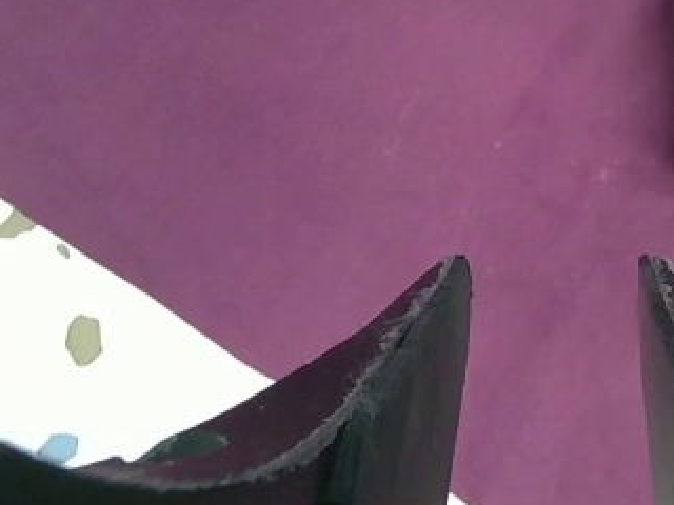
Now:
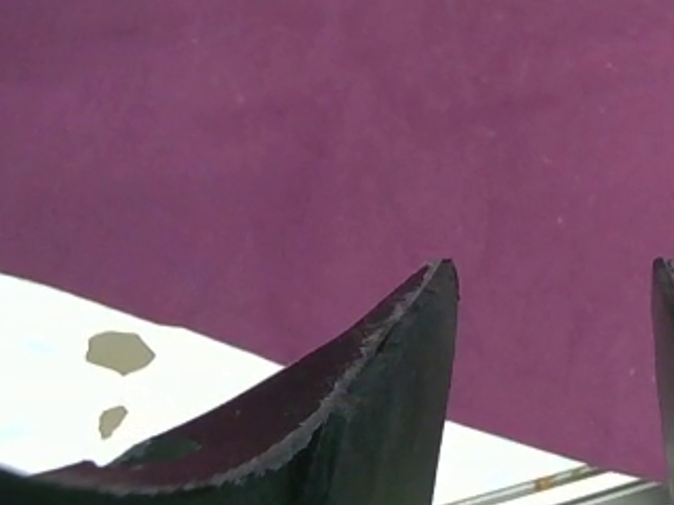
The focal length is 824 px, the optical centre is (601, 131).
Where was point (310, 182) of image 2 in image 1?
[530, 351]
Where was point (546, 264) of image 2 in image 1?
out of view
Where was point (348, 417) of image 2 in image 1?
on the gripper
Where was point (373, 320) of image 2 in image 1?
on the gripper
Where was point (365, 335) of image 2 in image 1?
on the gripper
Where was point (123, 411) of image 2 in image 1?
out of view
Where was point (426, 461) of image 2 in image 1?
on the gripper
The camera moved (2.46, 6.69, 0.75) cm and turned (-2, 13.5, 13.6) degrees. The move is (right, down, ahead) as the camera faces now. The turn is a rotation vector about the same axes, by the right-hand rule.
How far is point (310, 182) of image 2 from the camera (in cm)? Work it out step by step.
Match in image 1: (530, 351)
Lens distortion: small
With the camera's turn undone = (530, 351) rotated by (2, -13.5, -13.6) degrees = (384, 363)
Parallax in y = 363 - 182 = 181 px
Pixels from centre = 363 - 131 = 232 px
Depth = (focal length × move down - pixels from centre × move ahead) / parallax = (824 × 6.69 - 232 × 0.75) / 181 = (5512.56 - 174) / 181 = 5338.56 / 181 = 29.5 cm
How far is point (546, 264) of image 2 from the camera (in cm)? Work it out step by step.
Match in image 1: out of view, so can't triangulate
Depth ≈ 34.1 cm
